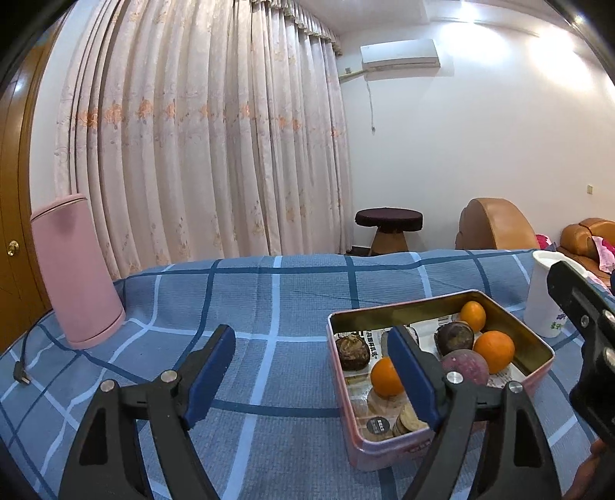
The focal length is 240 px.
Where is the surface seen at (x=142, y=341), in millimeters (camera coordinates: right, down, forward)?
(-235, 107, 258)

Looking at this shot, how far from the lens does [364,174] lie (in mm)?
2375

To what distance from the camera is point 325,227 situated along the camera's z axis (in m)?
2.184

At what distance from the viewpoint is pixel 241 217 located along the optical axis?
1338 millimetres

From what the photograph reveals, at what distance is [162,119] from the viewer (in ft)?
2.597

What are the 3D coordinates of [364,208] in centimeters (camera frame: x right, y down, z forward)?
(59.9, -62.3, 251.8)

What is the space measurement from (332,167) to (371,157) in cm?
52.1

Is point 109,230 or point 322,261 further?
point 109,230

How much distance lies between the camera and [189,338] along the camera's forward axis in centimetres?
27.2

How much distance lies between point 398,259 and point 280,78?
5.619 feet

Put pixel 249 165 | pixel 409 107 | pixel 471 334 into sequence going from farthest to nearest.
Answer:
pixel 409 107 > pixel 249 165 > pixel 471 334

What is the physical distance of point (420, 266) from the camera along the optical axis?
0.318 metres

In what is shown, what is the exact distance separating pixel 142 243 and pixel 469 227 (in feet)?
6.375

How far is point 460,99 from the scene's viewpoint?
1.528 meters

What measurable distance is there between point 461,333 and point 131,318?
0.462 metres

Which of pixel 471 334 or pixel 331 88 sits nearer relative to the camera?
pixel 471 334

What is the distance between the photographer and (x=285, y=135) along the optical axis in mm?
1506

